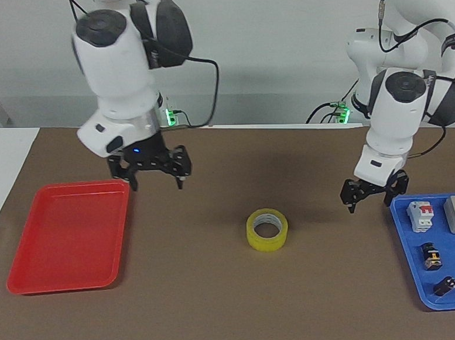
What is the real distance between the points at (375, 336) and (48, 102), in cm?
191.0
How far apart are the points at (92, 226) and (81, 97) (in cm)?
114.5
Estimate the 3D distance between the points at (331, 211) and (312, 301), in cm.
28.2
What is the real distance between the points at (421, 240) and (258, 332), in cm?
50.9
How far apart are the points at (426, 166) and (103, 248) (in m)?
0.998
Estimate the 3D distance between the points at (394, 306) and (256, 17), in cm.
130.0
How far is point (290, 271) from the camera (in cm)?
93.7
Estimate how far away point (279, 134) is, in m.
1.237
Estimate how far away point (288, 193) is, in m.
1.083
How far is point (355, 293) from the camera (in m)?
0.904
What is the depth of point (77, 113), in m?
1.947
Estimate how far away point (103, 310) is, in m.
0.866
